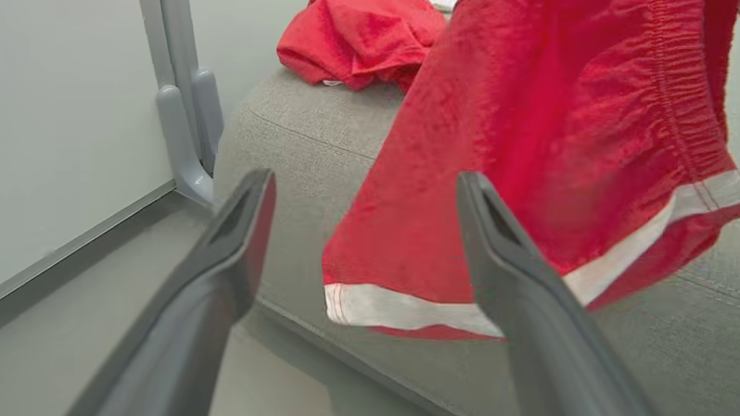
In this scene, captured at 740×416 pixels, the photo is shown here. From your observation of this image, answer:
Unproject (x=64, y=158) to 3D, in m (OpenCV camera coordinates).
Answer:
(-0.379, -0.060, 0.540)

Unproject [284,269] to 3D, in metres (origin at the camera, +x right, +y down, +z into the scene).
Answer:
(-0.084, 0.060, 0.453)

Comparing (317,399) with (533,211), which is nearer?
(533,211)

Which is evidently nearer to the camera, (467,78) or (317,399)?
(467,78)

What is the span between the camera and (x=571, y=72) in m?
0.223

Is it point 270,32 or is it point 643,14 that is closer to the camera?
point 643,14

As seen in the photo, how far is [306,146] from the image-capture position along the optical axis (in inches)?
15.69

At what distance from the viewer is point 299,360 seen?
0.559 m

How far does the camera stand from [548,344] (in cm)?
7.4

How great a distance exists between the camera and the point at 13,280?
54.5 centimetres

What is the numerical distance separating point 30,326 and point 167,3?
0.451 m

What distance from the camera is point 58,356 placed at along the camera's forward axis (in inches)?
20.60

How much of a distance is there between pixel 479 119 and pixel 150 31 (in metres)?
0.530

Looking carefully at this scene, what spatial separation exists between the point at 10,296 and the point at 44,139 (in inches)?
8.77

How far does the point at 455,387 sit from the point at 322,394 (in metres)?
0.186

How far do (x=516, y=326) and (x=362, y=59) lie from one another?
0.361m

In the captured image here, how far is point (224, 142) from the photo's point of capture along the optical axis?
0.455 meters

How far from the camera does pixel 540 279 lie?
0.083 metres

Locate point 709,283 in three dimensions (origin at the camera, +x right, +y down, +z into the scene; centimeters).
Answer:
(21.6, 4.8, 29.7)

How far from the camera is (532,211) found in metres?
0.239

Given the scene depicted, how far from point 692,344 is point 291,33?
1.368 feet

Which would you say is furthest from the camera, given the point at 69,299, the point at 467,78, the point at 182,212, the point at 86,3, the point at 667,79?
the point at 182,212

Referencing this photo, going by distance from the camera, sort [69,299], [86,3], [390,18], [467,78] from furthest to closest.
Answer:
[69,299], [86,3], [390,18], [467,78]
